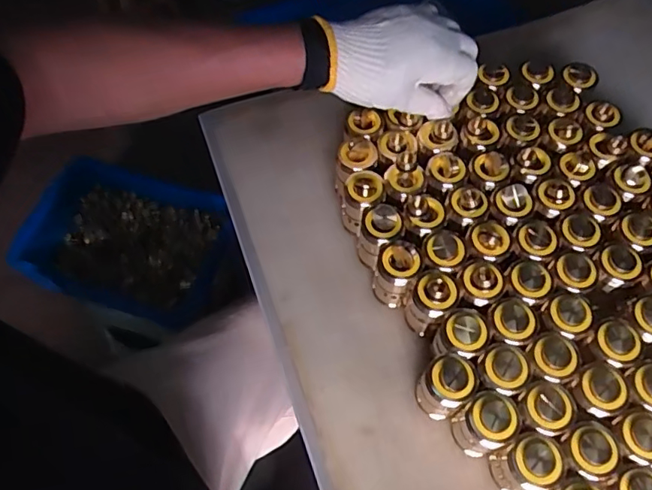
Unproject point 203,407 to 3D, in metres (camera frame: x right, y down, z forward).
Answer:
(-0.143, 0.189, 0.618)

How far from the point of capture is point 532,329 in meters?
0.416

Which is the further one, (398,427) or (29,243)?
(29,243)

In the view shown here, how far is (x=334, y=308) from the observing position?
0.497 metres

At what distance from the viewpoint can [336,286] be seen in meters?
0.504

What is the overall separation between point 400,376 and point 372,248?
0.374 feet

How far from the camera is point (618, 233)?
463mm

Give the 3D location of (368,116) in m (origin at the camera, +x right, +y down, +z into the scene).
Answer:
(0.041, -0.125, 0.514)

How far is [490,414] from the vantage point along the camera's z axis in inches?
15.36

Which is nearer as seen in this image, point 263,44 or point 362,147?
point 263,44

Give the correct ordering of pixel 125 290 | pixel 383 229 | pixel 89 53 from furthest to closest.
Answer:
pixel 125 290 > pixel 383 229 > pixel 89 53

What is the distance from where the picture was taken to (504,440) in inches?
15.00

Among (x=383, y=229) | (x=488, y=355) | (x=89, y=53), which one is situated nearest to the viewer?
(x=89, y=53)

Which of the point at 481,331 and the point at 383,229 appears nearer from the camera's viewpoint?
the point at 481,331

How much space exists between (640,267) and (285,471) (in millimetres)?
717

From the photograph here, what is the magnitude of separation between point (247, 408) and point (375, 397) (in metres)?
0.231

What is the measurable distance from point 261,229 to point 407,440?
9.23 inches

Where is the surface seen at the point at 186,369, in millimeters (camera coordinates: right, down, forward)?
(-162, 144, 616)

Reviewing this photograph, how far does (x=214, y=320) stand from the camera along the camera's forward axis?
643mm

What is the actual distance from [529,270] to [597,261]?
0.208 ft

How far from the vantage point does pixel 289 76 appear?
0.436m

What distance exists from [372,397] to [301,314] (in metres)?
0.100

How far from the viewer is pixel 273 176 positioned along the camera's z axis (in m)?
0.561
